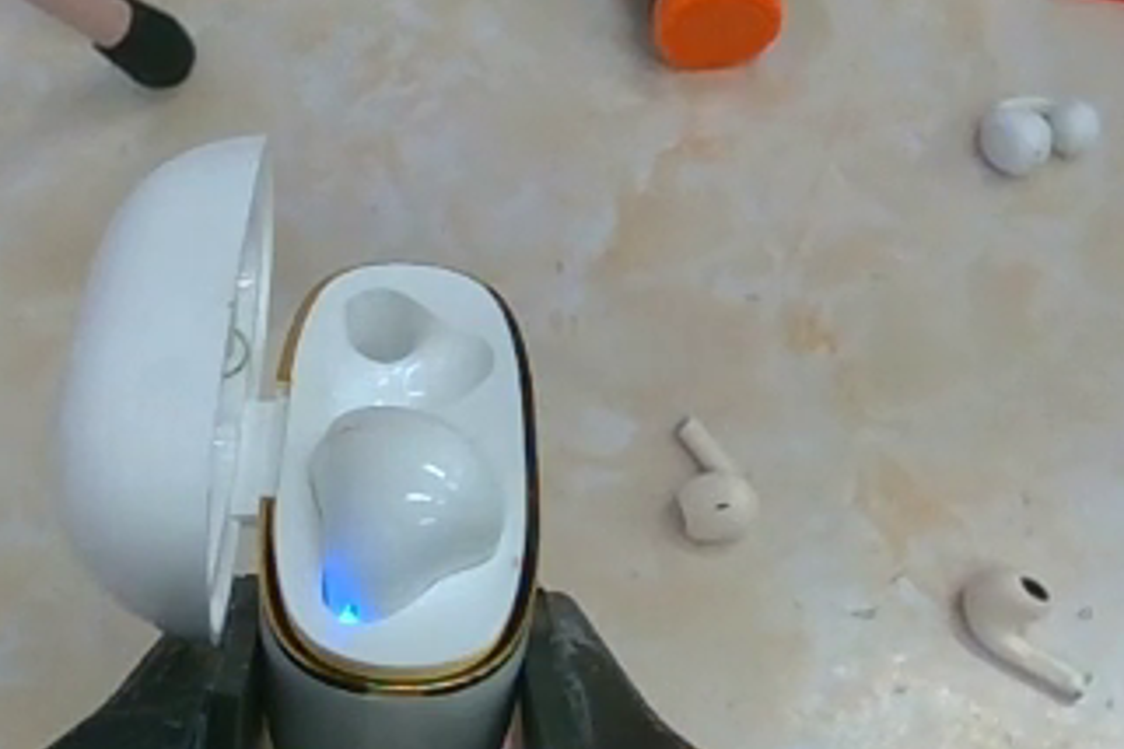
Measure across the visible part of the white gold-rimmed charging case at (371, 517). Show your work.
Physical size ≈ 4.9 cm
Opposite edges: (105, 236), (517, 670)
Size in the image = √((517 − 105)² + (670 − 236)²) = 598 px
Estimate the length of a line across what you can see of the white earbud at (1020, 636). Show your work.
Physical size ≈ 2.9 cm
Opposite edges: (986, 568), (1047, 690)
Size in the image = √((1047 − 986)² + (690 − 568)²) = 136 px
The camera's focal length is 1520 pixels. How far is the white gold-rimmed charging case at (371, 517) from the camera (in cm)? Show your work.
Depth = focal length × physical size / size in the image = 1520 × 4.9 / 598 = 12.5 cm
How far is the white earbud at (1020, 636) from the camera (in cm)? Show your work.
Depth = focal length × physical size / size in the image = 1520 × 2.9 / 136 = 32.4 cm
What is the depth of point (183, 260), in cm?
12.2
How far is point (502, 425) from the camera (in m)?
0.126
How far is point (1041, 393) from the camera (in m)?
0.349
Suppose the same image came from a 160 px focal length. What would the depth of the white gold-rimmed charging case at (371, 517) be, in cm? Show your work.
Depth = focal length × physical size / size in the image = 160 × 4.9 / 598 = 1.3 cm
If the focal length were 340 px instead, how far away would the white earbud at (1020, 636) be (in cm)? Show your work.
Depth = focal length × physical size / size in the image = 340 × 2.9 / 136 = 7.2 cm
